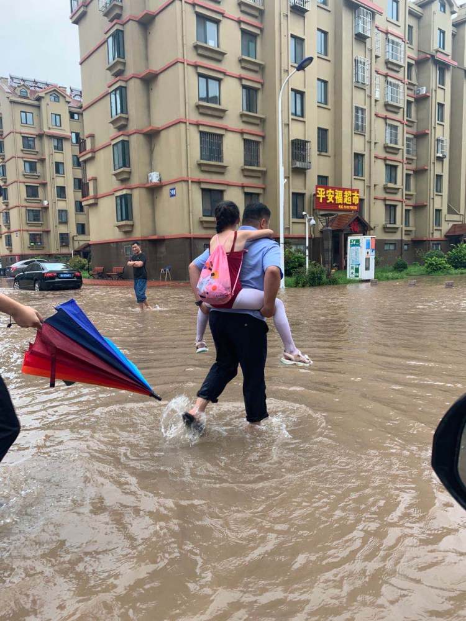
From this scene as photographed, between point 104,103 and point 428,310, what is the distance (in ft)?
82.0

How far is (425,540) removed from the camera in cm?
250

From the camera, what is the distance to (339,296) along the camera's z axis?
52.5 feet

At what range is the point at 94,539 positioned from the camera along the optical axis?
8.43ft

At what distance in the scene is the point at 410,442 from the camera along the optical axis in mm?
3773

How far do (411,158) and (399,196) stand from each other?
497cm

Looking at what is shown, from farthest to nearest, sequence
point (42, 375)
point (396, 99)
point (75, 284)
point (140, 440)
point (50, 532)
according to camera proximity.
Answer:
point (396, 99), point (75, 284), point (140, 440), point (42, 375), point (50, 532)

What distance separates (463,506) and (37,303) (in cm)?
1625

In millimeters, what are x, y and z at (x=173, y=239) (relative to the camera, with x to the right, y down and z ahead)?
(-3226, -3828, 25375)

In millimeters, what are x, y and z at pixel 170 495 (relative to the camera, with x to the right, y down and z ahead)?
(-401, 1187, 3029)

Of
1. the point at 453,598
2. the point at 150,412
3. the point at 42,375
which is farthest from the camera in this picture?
the point at 150,412

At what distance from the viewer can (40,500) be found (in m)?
2.99

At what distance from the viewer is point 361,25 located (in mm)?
29703

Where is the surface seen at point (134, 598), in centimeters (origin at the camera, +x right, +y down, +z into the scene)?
(-44, 129, 212)

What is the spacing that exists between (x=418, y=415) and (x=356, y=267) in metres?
19.8

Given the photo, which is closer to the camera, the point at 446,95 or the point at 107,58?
the point at 107,58

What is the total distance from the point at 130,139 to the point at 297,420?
25.2m

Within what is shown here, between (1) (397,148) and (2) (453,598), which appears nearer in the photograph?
(2) (453,598)

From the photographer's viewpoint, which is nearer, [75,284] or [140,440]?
[140,440]

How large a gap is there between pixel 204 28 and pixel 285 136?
695cm

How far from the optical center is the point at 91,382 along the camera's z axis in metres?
3.35

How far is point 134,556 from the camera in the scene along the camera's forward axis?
7.95 feet

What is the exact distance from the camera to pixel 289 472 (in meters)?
3.31
